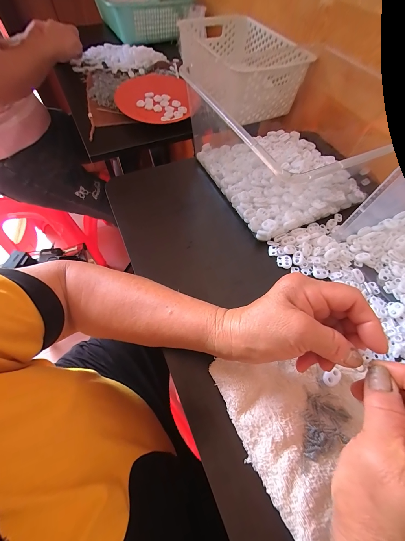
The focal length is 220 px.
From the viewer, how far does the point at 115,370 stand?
42.8 cm

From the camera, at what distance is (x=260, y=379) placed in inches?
9.75

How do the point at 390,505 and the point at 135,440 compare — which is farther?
the point at 135,440

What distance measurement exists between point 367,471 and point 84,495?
20.0cm

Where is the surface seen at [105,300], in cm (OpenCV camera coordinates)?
(-10.7, 3.3, 24.7)

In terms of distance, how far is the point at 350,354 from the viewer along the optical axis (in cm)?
18.2

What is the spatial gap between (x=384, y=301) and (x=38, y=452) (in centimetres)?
41.3

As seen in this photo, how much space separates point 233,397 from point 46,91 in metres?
0.917

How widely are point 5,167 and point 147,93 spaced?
0.429m

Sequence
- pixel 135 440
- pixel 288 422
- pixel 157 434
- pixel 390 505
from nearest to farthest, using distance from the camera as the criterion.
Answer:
pixel 390 505 < pixel 288 422 < pixel 135 440 < pixel 157 434

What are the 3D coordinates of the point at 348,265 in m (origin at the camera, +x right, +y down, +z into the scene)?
(0.220, -0.007, 0.338)

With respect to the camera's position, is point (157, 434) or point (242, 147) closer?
point (157, 434)

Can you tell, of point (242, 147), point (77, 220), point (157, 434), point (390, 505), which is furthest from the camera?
point (77, 220)

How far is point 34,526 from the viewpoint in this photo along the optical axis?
14.4 cm

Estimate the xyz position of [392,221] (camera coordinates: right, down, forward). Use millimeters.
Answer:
(296, -76, 350)

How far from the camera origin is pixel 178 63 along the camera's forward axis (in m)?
0.656

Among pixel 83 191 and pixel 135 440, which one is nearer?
pixel 135 440

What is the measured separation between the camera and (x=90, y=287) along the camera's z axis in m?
0.257

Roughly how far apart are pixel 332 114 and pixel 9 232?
108.8 cm

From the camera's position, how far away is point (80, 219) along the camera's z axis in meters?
0.964

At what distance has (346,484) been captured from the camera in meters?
0.142

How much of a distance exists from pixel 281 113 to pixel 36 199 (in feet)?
2.425

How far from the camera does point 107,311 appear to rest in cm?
24.5
